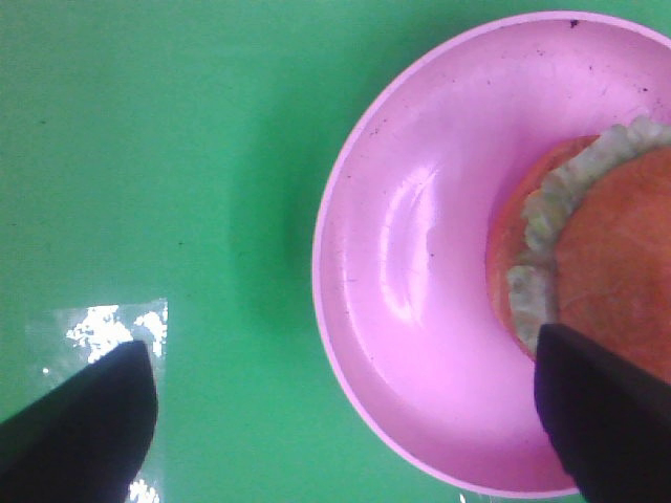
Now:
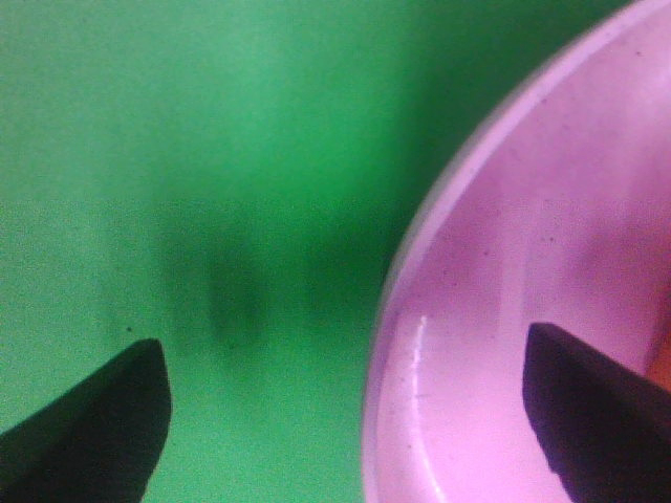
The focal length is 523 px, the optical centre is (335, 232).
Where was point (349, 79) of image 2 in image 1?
[303, 104]
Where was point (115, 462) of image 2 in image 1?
on the gripper
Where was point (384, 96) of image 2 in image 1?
[321, 113]
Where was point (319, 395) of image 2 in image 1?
[293, 285]
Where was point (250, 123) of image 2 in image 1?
[252, 127]
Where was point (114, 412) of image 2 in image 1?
on the gripper
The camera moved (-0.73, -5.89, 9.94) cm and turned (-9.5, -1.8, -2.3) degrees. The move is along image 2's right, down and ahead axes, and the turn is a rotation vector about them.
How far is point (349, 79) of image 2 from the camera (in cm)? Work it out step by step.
Match in image 1: (303, 104)
Lens distortion: small
With the camera's turn undone = (303, 104) rotated by (9.5, 1.8, 2.3) degrees = (325, 7)
Parallax in y = 7 - 79 = -72 px
Pixels from centre = 7 - 232 = -225 px
Depth = (focal length × move down - pixels from centre × move ahead) / parallax = (523 × (-5.89) - (-225) × 9.94) / (-72) = (-3080.47 - (-2236.5)) / (-72) = -843.97 / (-72) = 11.7 cm
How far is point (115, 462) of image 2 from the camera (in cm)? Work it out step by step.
Match in image 1: it moves with the camera, so can't triangulate
Estimated depth ≈ 9.8 cm
